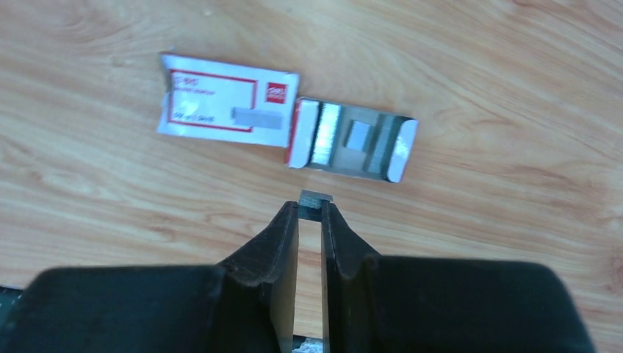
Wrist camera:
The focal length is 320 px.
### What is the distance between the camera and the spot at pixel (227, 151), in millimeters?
178 millimeters

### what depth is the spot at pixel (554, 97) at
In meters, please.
0.196 meters

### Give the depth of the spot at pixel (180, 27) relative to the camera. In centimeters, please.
15.6 centimeters

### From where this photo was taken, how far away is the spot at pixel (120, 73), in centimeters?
15.8 centimeters

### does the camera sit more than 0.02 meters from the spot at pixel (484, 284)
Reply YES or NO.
YES

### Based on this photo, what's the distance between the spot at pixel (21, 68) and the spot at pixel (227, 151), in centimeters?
10.5 centimeters

